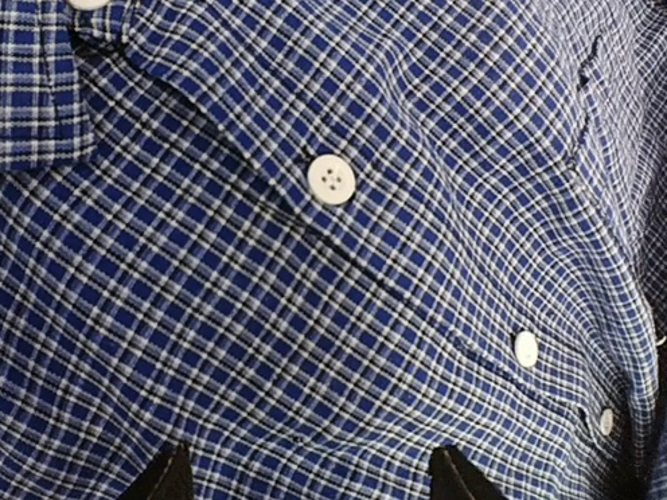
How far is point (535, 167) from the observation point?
0.118 meters

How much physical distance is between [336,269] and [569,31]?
0.127 m

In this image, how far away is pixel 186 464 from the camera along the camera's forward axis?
0.291ft

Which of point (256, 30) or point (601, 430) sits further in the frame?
point (601, 430)

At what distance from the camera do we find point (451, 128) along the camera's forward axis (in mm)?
113

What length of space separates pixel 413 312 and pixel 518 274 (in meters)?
0.042

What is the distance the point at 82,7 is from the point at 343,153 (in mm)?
67

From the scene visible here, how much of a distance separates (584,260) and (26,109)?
0.155m

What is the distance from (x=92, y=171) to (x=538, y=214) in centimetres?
11.8

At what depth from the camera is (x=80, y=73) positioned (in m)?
0.078

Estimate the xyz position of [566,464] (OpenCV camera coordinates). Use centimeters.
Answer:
(8.9, 8.1, 14.4)

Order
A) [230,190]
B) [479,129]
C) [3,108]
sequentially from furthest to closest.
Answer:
1. [479,129]
2. [230,190]
3. [3,108]

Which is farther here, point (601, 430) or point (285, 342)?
point (601, 430)

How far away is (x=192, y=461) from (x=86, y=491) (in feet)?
0.085

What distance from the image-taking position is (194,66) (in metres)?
0.083

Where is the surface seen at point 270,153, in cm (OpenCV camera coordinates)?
(-1.3, -2.0, 9.2)

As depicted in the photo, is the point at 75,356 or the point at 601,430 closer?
the point at 75,356

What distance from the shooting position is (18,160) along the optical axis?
68 millimetres

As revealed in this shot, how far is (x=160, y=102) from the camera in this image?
0.086 m

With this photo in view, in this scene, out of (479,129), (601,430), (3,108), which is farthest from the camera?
(601,430)

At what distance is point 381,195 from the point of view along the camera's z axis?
0.347 feet

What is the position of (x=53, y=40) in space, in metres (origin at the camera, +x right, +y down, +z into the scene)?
(-0.053, -0.040, 0.069)

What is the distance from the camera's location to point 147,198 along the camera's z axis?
8.5 centimetres
